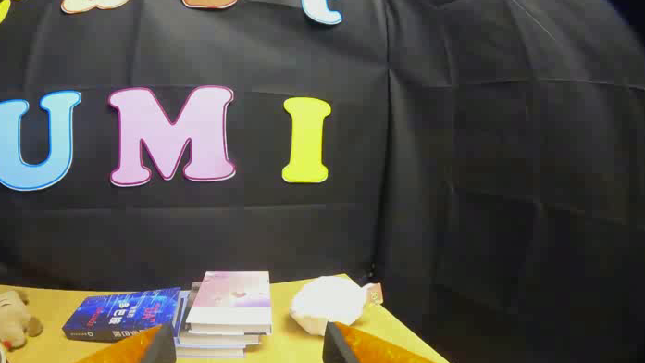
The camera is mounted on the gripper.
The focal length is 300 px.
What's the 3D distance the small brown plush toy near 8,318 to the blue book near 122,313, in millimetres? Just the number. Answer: 295
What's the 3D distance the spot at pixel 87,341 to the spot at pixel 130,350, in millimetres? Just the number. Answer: 575
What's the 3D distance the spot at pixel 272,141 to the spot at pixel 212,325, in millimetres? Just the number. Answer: 603
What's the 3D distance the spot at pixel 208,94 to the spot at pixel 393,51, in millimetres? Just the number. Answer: 778
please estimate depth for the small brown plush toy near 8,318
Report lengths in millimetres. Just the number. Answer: 311
